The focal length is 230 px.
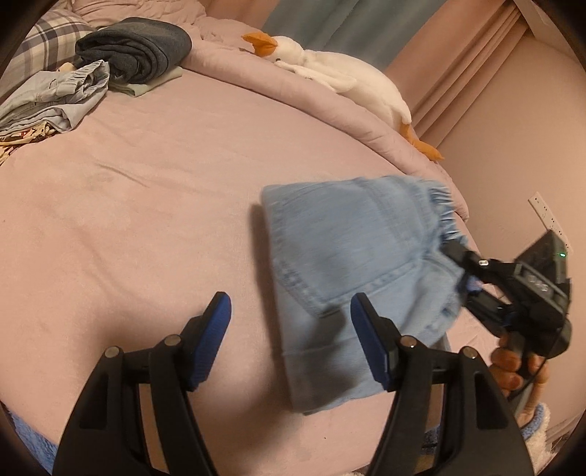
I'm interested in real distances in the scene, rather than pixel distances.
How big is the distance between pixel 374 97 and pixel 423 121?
3.078ft

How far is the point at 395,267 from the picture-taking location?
0.470 ft

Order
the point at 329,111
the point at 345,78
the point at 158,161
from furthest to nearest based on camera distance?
the point at 345,78
the point at 329,111
the point at 158,161

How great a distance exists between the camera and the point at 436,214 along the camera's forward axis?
0.549 feet

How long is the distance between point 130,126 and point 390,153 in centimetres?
63.1

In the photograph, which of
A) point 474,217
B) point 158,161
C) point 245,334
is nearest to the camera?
point 245,334

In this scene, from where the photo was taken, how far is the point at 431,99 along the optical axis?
3.524 feet

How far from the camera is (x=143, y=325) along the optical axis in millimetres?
110

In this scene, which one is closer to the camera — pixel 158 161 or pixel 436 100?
pixel 158 161

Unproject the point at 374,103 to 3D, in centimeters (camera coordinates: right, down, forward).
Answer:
(27.3, -46.5, 63.2)

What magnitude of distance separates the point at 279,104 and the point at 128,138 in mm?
375

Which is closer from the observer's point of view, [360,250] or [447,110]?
[360,250]

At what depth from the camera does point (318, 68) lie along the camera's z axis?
1.932 ft

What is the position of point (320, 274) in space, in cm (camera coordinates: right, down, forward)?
(1.6, 2.2, 14.0)

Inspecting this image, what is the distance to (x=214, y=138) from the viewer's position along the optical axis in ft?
0.859

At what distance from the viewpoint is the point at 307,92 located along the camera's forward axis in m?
0.465

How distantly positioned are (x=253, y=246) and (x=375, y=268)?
0.104 metres

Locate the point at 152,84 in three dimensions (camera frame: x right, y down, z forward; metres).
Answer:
(-0.249, -0.273, 0.264)

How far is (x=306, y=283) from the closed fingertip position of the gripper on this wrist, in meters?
0.014

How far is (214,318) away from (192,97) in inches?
15.13

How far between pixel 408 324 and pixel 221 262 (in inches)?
5.81

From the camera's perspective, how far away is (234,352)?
0.431ft

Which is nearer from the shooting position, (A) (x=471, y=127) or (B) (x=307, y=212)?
(B) (x=307, y=212)

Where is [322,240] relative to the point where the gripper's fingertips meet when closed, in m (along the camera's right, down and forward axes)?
(0.019, -0.034, 0.017)

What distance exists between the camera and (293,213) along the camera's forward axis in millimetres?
159

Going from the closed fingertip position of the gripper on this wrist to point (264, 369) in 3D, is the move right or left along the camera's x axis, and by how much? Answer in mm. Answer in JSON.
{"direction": "left", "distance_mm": 20}

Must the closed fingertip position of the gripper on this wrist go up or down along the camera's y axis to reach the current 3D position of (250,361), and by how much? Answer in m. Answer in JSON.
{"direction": "down", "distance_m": 0.047}
